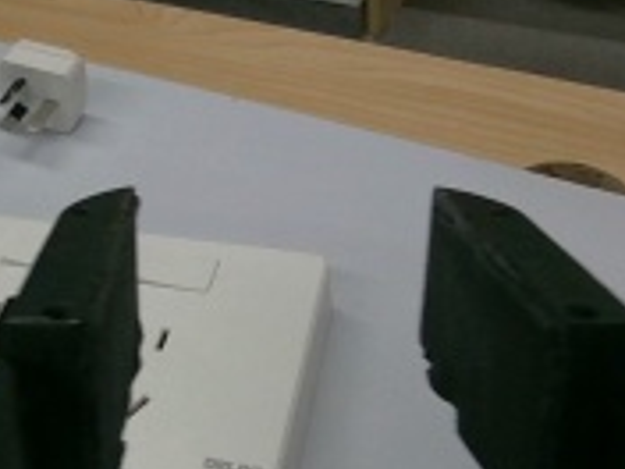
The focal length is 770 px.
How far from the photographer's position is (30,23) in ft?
1.506

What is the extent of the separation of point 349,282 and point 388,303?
0.63 inches

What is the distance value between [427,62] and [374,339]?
0.657 ft

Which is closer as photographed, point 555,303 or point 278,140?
point 555,303

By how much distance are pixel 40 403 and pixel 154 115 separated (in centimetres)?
29.0

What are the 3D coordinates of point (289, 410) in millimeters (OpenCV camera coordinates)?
(-7, 47, 209)

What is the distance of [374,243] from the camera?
0.939 ft

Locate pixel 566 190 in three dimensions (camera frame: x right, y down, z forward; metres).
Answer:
(0.094, -0.017, 0.302)

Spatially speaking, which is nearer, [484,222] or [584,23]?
[484,222]

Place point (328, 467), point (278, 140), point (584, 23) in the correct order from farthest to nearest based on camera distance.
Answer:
point (584, 23)
point (278, 140)
point (328, 467)

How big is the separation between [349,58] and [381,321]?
19.6cm

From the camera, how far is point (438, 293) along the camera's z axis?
97mm

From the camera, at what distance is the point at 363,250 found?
0.930ft

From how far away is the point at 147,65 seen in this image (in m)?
0.417

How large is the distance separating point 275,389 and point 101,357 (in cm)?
14.4

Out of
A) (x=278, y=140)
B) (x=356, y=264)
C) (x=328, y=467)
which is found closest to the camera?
(x=328, y=467)

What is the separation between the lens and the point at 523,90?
0.385m

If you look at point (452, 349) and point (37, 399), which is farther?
point (452, 349)

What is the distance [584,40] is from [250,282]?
1429mm

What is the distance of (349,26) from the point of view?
1.533m

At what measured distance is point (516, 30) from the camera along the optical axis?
61.14 inches

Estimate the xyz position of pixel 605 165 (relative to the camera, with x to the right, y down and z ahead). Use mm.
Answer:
(123, -30, 345)

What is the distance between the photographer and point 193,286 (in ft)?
0.786
